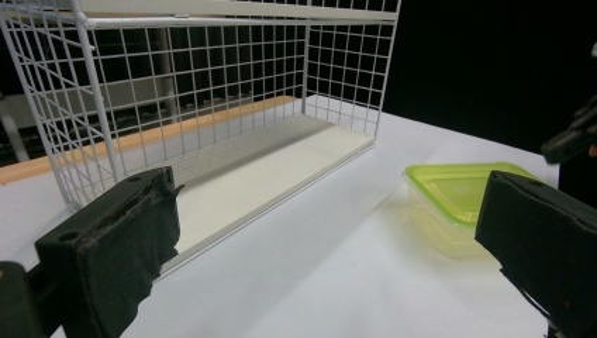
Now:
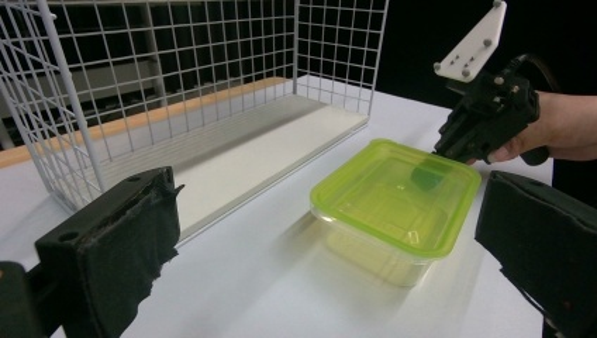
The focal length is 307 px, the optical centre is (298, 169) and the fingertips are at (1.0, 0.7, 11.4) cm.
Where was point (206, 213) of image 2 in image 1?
[216, 228]
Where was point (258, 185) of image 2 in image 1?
[267, 202]
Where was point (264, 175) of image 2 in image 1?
[273, 192]
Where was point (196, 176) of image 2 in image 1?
[207, 192]
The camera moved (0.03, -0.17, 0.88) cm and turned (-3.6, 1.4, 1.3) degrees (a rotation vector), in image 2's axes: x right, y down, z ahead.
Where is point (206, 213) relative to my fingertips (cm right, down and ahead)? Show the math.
Same point in image 1: (216, 228)
Lens distortion: small
Without the rotation = (216, 228) rotated by (3.6, -1.4, -1.3) degrees = (210, 210)
Parallax in x = 210 - 206 = 4 px, too small to triangulate
Depth by eye ≈ 27.7 cm
Right of the camera = (x - centre x) × depth / focal length = (206 - 298) × 27.7 / 307 = -8.3 cm
Down from the camera = (y - centre y) × depth / focal length = (213 - 169) × 27.7 / 307 = 4.0 cm
Offset = (right, down, depth) - fingertips = (-8.3, 4.0, 27.7) - (1.0, 0.7, 11.4) = (-9.3, 3.3, 16.3) cm
Would closing now pinch that exact spot? no
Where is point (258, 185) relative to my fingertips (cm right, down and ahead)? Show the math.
Same point in image 1: (267, 202)
Lens distortion: small
Without the rotation = (267, 202) rotated by (3.6, -1.4, -1.3) degrees = (260, 183)
Parallax in x = 260 - 258 = 2 px, too small to triangulate
Depth by eye ≈ 32.1 cm
Right of the camera = (x - centre x) × depth / focal length = (258 - 298) × 32.1 / 307 = -4.2 cm
Down from the camera = (y - centre y) × depth / focal length = (185 - 169) × 32.1 / 307 = 1.7 cm
Offset = (right, down, depth) - fingertips = (-4.2, 1.7, 32.1) - (1.0, 0.7, 11.4) = (-5.2, 1.0, 20.7) cm
Would closing now pinch that exact spot? no
